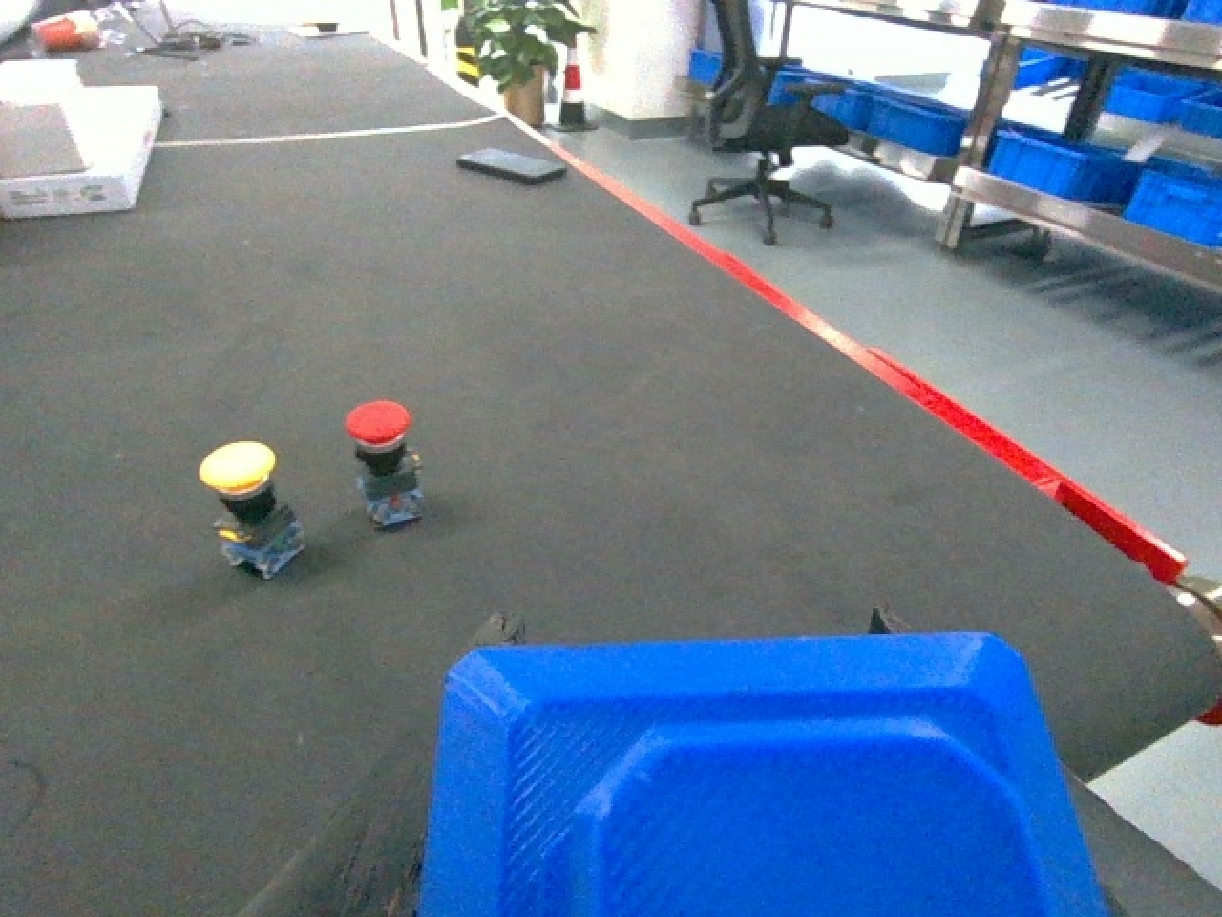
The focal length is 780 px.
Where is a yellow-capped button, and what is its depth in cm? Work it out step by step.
Position in the image: (235, 469)
Edges: (201, 468), (273, 468)
Apparent span = 273 - 201 = 72 px
Actual span ~ 3.9 cm
Distance from the camera = focal length * actual span / apparent span = 780 * 3.9 / 72 = 42.2 cm
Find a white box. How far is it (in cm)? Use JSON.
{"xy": [121, 125], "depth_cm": 114.3}
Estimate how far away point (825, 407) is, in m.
0.670
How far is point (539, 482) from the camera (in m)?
0.564
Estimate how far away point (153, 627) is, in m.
0.440
